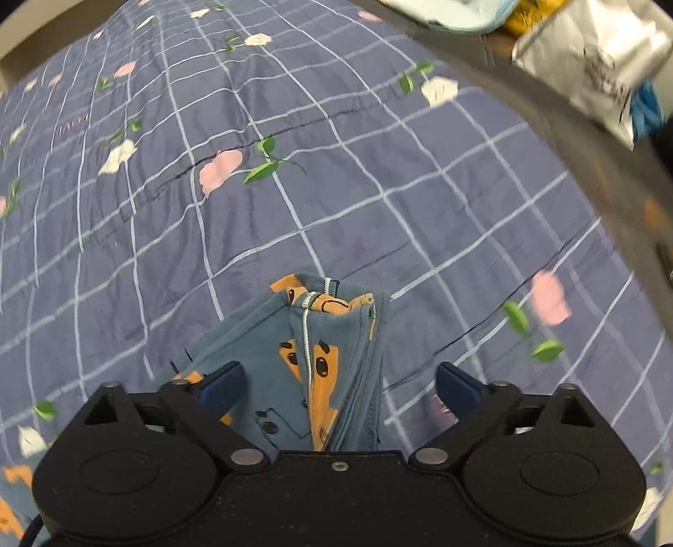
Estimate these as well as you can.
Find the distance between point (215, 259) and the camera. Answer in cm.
Around 19.2cm
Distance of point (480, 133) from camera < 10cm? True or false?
False
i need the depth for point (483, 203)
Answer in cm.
Around 23.9cm
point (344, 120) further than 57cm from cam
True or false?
False
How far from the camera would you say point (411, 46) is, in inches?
Around 12.0in
